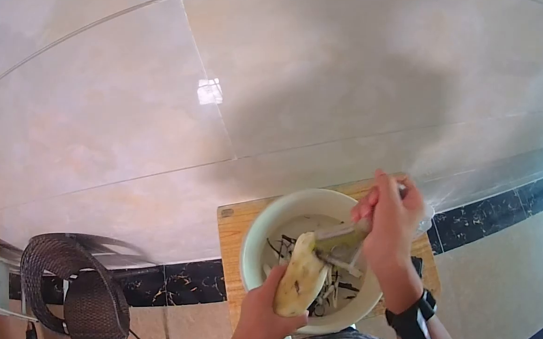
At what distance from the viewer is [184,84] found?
418 mm

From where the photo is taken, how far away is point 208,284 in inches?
59.41

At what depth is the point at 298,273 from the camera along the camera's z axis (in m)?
0.383

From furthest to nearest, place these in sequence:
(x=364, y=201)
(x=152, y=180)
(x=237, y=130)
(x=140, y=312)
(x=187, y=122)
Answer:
(x=140, y=312) > (x=152, y=180) > (x=237, y=130) > (x=187, y=122) > (x=364, y=201)

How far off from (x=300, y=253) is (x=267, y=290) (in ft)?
0.243

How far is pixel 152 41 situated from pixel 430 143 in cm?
74.7

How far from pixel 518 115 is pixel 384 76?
603 millimetres

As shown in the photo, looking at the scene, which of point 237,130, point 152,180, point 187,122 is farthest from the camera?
point 152,180

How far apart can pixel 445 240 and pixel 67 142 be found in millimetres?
1872

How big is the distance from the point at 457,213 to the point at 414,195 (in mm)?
1644

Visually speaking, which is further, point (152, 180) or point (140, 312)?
point (140, 312)

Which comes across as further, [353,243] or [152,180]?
[152,180]

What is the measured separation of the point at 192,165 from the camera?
62.1 centimetres

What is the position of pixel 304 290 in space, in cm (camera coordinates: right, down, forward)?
(4.5, 17.0, 37.8)

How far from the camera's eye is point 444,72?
0.461 metres

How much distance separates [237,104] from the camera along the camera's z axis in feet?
1.588

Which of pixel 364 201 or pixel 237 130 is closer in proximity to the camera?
pixel 364 201

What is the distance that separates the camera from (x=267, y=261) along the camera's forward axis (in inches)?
29.96

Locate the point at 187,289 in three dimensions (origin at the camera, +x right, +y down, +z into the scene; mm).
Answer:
(-490, 686, 1511)

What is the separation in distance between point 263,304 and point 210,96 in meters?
0.333

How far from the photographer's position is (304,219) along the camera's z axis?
2.525 feet

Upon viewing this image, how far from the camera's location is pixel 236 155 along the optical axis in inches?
24.58

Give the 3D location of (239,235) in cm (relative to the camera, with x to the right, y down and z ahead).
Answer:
(-9.5, 19.3, 82.6)
